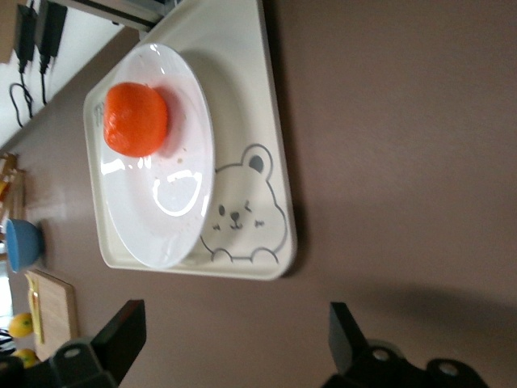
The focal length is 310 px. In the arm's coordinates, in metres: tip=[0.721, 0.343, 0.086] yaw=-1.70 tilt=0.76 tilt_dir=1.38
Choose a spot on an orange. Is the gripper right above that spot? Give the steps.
Orange: at (135, 108)
Where the gripper would land: (325, 270)
Gap right in the image ≈ -0.169 m
Gap up in the image ≈ 0.132 m
Image right, in the arm's axes = (cos(yaw), sin(yaw)) = (cos(-1.70), sin(-1.70)) = (-0.129, -0.992)
Image up, in the arm's axes = (-sin(yaw), cos(yaw)) = (0.992, -0.129)
Move = gap right × image right + gap up × image up = -0.169 × (-0.129, -0.992) + 0.132 × (0.992, -0.129) = (0.153, 0.151) m
New position = tip + move = (0.721, 0.343) + (0.153, 0.151) = (0.874, 0.494) m
Distance to move = √(0.153² + 0.151²) = 0.215 m
Lined up (within 0.02 m)? 0.215 ≥ 0.02, so no
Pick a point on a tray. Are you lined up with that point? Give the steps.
Tray: at (218, 35)
Where the gripper would land: (325, 270)
Gap right in the image ≈ -0.109 m
Gap up in the image ≈ 0.195 m
Image right, in the arm's axes = (cos(yaw), sin(yaw)) = (cos(-1.70), sin(-1.70)) = (-0.129, -0.992)
Image up, in the arm's axes = (-sin(yaw), cos(yaw)) = (0.992, -0.129)
Move = gap right × image right + gap up × image up = -0.109 × (-0.129, -0.992) + 0.195 × (0.992, -0.129) = (0.208, 0.083) m
New position = tip + move = (0.721, 0.343) + (0.208, 0.083) = (0.929, 0.426) m
Distance to move = √(0.208² + 0.083²) = 0.224 m
Lined up (within 0.02 m)? 0.224 ≥ 0.02, so no
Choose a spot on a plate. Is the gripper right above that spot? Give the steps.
Plate: at (158, 193)
Where the gripper would land: (325, 270)
Gap right in the image ≈ -0.218 m
Gap up in the image ≈ 0.048 m
Image right, in the arm's axes = (cos(yaw), sin(yaw)) = (cos(-1.70), sin(-1.70)) = (-0.129, -0.992)
Image up, in the arm's axes = (-sin(yaw), cos(yaw)) = (0.992, -0.129)
Move = gap right × image right + gap up × image up = -0.218 × (-0.129, -0.992) + 0.048 × (0.992, -0.129) = (0.076, 0.210) m
New position = tip + move = (0.721, 0.343) + (0.076, 0.210) = (0.797, 0.553) m
Distance to move = √(0.076² + 0.210²) = 0.223 m
Lined up (within 0.02 m)? 0.223 ≥ 0.02, so no
